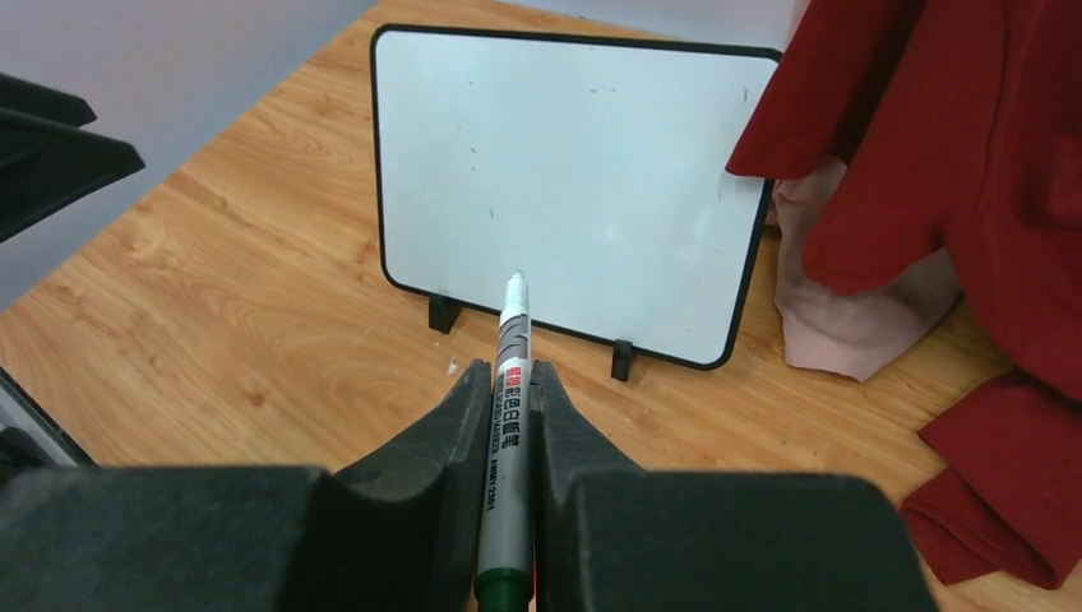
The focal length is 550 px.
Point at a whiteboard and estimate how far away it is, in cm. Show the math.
Location: (558, 137)
Opposite edges: (557, 326), (576, 37)
Size in pixels = sqrt((576 - 557)**2 + (326 - 37)**2) = 290 px
Real size ~ 20.3 cm
Depth = focal length * real size / size in pixels = 550 * 20.3 / 290 = 38.5 cm
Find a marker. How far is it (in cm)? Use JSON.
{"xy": [502, 585], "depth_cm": 8.5}
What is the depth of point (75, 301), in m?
0.569
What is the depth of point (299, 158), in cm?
63.9
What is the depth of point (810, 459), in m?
0.372
